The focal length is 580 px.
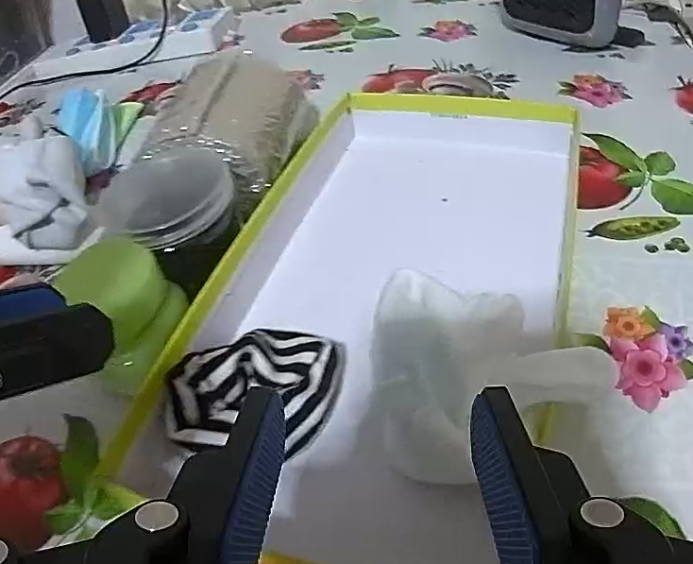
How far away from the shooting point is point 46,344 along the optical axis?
130 millimetres

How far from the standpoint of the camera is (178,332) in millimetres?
239

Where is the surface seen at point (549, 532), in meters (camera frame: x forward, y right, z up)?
(0.074, 0.029, -0.036)

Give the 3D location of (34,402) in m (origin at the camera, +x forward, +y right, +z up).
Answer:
(0.267, -0.163, -0.064)

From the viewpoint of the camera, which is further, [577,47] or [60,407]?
[577,47]

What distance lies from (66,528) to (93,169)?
0.277 meters

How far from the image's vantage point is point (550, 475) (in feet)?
0.287

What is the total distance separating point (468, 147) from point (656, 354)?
0.183 metres

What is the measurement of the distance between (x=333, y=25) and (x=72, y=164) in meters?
0.351

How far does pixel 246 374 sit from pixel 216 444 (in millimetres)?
30

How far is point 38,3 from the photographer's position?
27.96 inches

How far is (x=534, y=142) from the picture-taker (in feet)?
1.113

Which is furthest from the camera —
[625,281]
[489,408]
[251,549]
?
[625,281]

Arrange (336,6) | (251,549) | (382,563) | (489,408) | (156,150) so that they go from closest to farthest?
(251,549)
(489,408)
(382,563)
(156,150)
(336,6)

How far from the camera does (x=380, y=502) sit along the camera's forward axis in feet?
0.678

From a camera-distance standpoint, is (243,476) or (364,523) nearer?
(243,476)

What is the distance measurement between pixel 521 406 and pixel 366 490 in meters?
0.067

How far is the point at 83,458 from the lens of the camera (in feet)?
0.787

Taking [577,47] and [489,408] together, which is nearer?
[489,408]

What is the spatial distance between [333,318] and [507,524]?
0.627ft

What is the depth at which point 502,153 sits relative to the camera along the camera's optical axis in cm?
34.7

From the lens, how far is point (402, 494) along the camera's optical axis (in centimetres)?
20.7

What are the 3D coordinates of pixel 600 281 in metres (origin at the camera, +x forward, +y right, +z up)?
(0.266, 0.124, 0.000)
